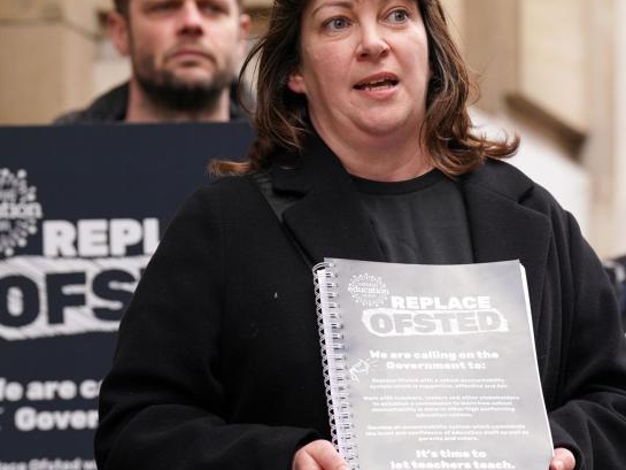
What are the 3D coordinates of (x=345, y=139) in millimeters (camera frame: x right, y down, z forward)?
(57, -169, 6508)

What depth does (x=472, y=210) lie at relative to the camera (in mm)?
6432

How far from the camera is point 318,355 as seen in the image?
20.0 ft

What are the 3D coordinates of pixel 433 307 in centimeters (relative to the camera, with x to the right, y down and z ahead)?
(20, 12, 604)

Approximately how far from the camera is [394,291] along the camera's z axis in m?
6.06

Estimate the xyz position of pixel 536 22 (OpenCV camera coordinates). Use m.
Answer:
(1.35, -1.28, 22.18)

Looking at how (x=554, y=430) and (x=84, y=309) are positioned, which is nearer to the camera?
(x=554, y=430)

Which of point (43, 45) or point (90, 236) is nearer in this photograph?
point (90, 236)

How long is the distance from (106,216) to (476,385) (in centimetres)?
340

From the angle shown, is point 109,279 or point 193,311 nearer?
point 193,311

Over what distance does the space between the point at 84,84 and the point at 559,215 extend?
27.6ft

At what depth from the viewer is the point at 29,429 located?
9.13 m

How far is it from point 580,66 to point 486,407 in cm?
1699

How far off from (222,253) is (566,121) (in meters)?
16.2

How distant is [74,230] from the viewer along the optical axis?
30.4 feet

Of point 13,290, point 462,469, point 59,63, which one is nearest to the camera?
point 462,469

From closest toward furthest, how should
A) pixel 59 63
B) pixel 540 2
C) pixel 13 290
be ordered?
pixel 13 290
pixel 59 63
pixel 540 2

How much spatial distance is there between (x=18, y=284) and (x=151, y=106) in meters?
1.71

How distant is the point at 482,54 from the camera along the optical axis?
21.8 meters

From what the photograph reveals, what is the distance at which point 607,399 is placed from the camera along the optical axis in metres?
6.38

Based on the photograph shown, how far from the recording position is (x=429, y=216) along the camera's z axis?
21.1 ft

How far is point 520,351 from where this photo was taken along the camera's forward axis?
19.8ft

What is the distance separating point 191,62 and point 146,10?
1.38ft
